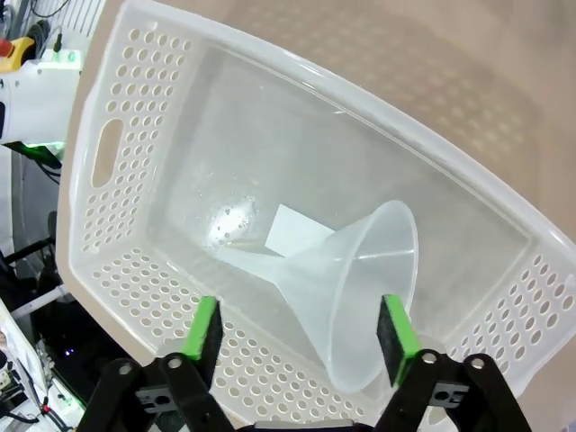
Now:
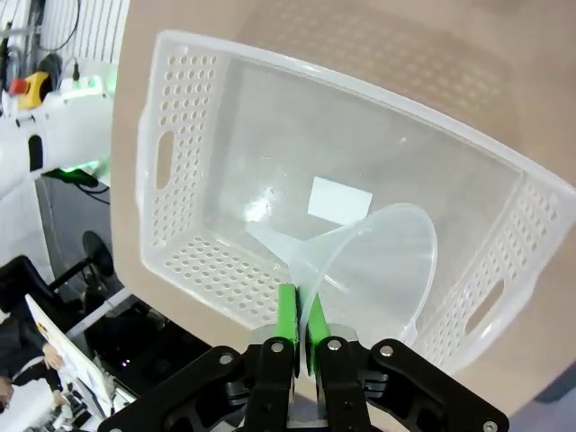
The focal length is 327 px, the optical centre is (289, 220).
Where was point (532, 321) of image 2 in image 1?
hidden
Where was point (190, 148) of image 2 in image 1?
[141, 144]
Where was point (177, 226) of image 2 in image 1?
[114, 232]
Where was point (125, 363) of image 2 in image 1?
[69, 352]
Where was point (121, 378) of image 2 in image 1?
[59, 368]
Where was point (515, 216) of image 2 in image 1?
[513, 290]
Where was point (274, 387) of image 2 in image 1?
on the gripper
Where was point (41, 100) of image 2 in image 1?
[20, 66]
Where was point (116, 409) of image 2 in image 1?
[49, 400]
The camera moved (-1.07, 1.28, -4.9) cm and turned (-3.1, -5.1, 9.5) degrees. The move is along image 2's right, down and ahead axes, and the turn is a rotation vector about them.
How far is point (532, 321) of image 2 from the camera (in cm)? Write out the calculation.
Match in image 1: hidden, so can't triangulate
Depth by eye ≈ 23.6 cm
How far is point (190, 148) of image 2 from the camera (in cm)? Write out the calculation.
Match in image 1: (141, 144)
Lens distortion: too large to triangulate
Depth by eye ≈ 27.2 cm
